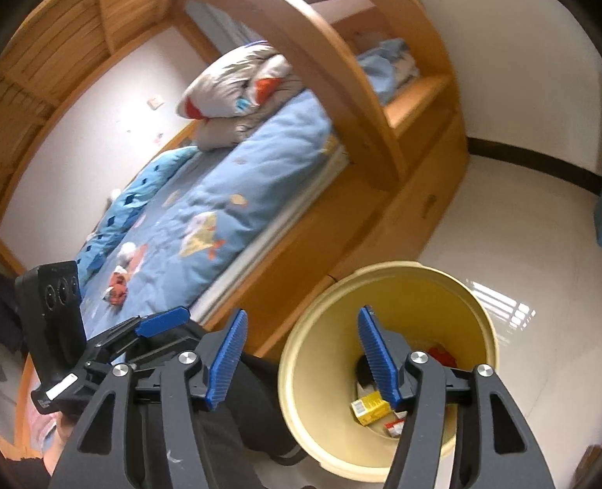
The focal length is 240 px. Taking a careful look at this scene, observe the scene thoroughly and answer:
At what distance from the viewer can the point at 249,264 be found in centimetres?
36.1

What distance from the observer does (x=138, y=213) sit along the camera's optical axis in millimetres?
1147

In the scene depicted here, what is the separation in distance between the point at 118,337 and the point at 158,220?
0.654 meters

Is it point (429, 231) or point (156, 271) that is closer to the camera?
point (156, 271)

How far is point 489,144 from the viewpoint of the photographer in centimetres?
60.2

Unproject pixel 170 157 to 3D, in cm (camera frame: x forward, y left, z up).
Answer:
(117.3, 75.6, 51.0)

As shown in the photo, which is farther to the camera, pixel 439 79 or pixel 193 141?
pixel 193 141

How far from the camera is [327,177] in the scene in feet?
1.295

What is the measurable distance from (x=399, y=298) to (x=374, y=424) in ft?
0.916

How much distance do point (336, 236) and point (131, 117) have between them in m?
1.572

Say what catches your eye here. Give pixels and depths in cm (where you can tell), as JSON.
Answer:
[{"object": "wooden bed", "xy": [414, 208], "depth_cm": 51.5}, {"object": "dark shoe", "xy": [293, 458]}, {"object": "reddish wad", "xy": [118, 290], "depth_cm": 41.3}]

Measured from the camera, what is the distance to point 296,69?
0.979ft

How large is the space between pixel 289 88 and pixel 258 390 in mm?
824

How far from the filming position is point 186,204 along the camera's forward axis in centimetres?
55.7

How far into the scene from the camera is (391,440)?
0.328 metres

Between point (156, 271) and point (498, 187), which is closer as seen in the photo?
point (156, 271)

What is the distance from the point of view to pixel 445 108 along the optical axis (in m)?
0.474

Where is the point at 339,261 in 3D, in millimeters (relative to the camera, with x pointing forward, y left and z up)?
(433, -70, -30)
